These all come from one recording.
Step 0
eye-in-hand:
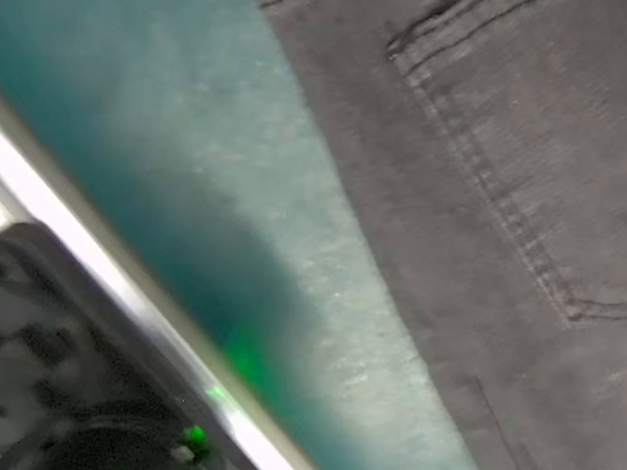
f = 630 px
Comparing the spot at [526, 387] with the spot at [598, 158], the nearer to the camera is the spot at [598, 158].
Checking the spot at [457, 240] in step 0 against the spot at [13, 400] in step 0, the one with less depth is the spot at [457, 240] in step 0.
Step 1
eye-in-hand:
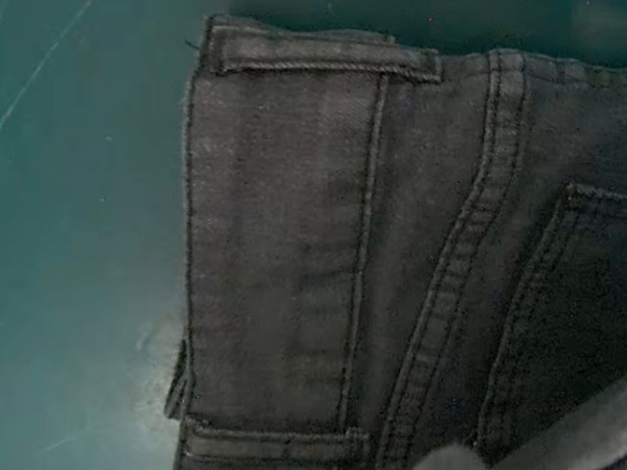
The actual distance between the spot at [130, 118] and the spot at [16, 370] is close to 97 mm.
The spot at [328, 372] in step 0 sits 263 mm from the camera.
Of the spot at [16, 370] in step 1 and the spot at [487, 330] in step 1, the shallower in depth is the spot at [487, 330] in step 1.
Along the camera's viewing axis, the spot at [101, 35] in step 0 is 230 mm out.
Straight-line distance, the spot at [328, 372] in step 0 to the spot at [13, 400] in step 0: 107 mm.
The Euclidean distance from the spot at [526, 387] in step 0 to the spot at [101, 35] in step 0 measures 193 mm.
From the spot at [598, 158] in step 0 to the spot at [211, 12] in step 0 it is 135 mm.
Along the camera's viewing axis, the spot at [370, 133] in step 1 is 215 mm out.
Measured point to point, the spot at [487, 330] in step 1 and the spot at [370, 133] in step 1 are 82 mm apart.
